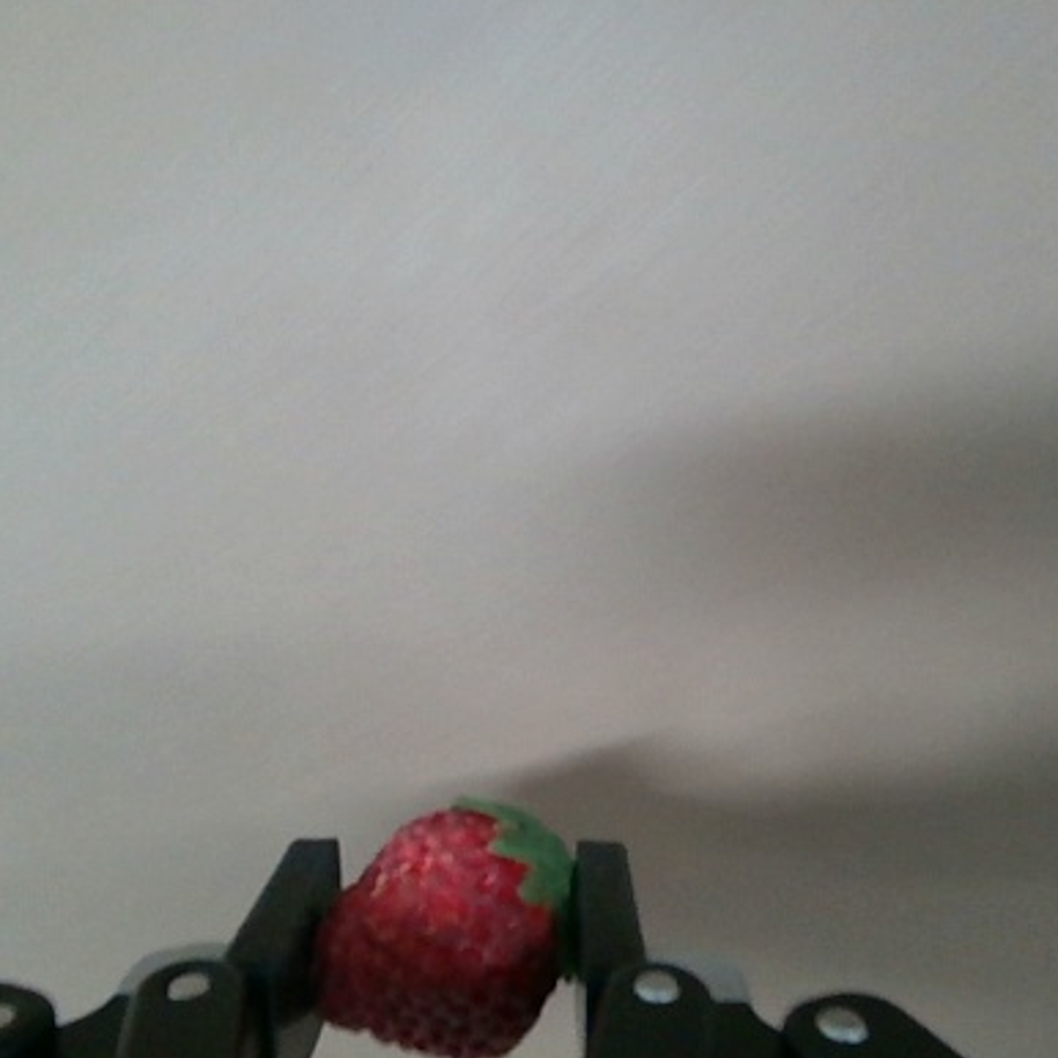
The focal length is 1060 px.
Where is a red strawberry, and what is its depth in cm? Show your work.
Pixel: (442, 949)
Opposite edges: (409, 1049), (491, 804)
Size in the image = √((491 − 409)² + (1049 − 804)²) = 258 px
True size ≈ 3.2 cm
Depth = focal length × true size / size in the image = 1060 × 3.2 / 258 = 13.1 cm
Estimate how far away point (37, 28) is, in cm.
18.3
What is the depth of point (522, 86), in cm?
16.4
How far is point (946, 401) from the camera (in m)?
0.156
